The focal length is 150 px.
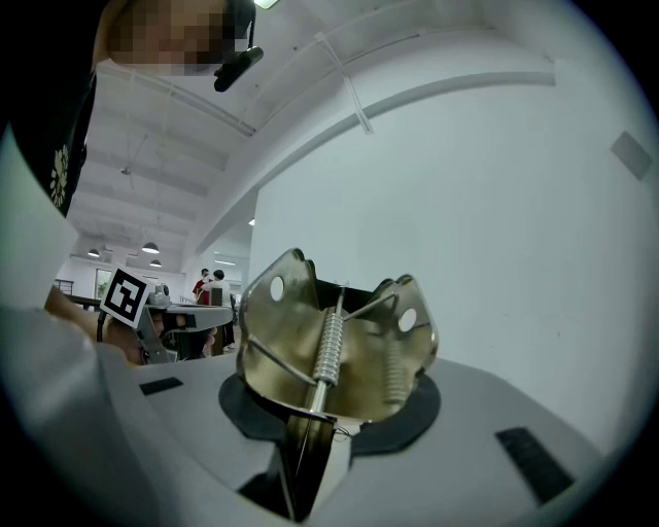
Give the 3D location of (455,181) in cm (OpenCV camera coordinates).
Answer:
(41.6, -27.2, 40.6)

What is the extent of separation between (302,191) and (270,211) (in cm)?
32.7

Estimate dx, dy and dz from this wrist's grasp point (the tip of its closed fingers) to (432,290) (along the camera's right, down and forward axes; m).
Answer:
(0.311, 0.033, 0.309)

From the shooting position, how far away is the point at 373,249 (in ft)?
1.819

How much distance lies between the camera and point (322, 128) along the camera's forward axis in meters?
0.780

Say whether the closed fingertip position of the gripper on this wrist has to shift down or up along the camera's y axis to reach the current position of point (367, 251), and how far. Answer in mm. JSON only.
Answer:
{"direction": "up", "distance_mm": 93}

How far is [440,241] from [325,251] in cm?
44.7

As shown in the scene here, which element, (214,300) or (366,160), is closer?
(366,160)

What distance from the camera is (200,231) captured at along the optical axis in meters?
2.815

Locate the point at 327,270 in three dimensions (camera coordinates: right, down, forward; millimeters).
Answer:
(-18, 34, 660)

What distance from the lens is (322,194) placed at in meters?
0.756

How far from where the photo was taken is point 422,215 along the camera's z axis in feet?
1.526

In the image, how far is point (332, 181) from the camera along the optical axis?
735mm

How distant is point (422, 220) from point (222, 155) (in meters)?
3.538

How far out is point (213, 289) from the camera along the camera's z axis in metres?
1.789

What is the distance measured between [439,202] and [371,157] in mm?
375

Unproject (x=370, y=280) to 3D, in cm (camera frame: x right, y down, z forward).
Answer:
(13.6, 6.5, 54.2)

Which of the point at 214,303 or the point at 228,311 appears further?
the point at 214,303

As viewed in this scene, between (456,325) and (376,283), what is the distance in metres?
0.286

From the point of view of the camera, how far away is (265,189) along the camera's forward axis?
45.76 inches

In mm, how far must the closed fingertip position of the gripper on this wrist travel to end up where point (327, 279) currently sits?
544

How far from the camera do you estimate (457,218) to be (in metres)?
0.397

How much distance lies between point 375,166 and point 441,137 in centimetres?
30.3

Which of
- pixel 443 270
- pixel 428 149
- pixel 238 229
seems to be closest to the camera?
pixel 443 270

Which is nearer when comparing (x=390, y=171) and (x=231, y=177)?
(x=390, y=171)

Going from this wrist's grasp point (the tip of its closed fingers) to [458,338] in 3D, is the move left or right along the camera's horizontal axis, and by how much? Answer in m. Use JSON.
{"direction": "right", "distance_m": 0.369}

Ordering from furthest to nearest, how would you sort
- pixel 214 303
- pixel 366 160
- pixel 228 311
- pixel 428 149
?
pixel 214 303
pixel 366 160
pixel 428 149
pixel 228 311
